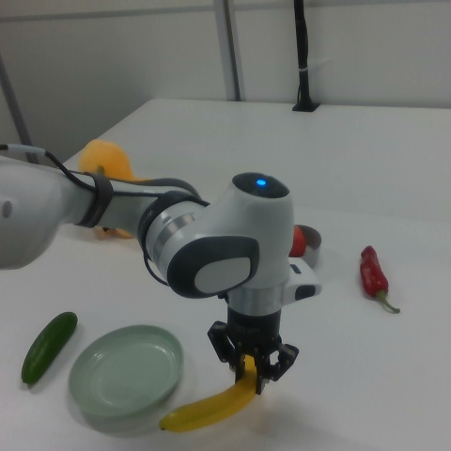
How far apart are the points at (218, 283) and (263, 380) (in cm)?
25.8
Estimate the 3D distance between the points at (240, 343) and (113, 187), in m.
0.292
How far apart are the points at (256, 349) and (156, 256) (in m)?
0.227
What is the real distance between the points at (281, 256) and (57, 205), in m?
0.278
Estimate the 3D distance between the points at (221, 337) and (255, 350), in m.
0.061
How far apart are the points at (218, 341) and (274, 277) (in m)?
0.180
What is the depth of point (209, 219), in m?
0.646
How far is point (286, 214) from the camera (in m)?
0.667
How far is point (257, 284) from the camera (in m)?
0.707
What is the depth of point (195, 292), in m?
0.651
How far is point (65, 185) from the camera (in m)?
0.593
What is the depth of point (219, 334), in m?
0.839
